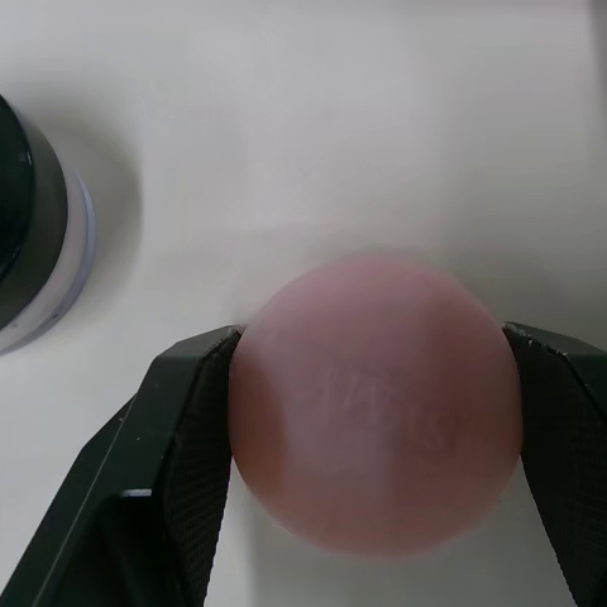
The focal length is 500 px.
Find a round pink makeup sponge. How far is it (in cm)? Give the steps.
Position in the image: (377, 411)
Edge pixels: (374, 257), (374, 554)
Apparent size = 554 − 257 = 297 px
Real size ≈ 4.7 cm
Depth = focal length × real size ÷ apparent size = 500 × 4.7 ÷ 297 = 7.9 cm
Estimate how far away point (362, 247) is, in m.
0.108
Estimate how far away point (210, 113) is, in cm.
11.3
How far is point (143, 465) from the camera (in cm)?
5.7
